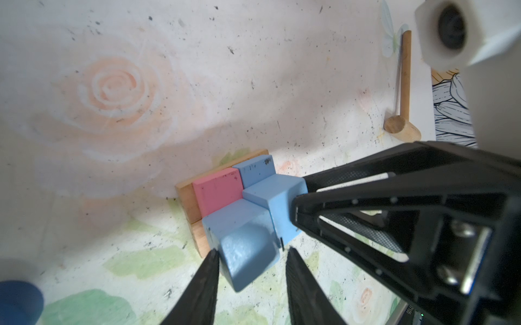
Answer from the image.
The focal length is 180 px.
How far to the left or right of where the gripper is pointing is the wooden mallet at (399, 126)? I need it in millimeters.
From here, 218 millimeters to the right.
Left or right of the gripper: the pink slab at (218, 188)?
That's left.
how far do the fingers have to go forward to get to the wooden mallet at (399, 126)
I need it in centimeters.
19.6 centimeters forward.
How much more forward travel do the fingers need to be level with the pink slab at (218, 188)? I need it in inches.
1.3 inches.
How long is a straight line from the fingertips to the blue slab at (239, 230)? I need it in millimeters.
18 millimeters, roughly.
